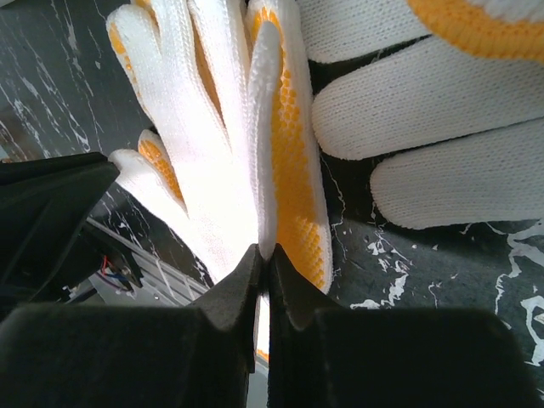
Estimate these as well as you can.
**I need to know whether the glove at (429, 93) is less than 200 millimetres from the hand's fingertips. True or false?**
True

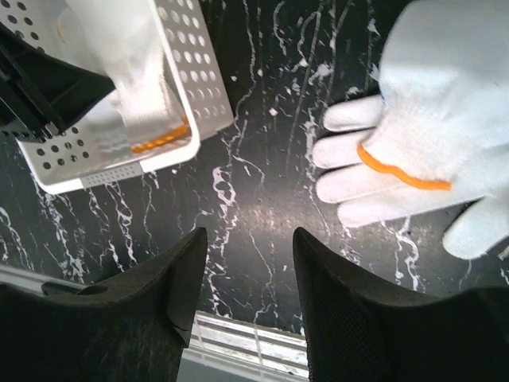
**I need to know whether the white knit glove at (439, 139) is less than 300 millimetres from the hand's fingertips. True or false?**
True

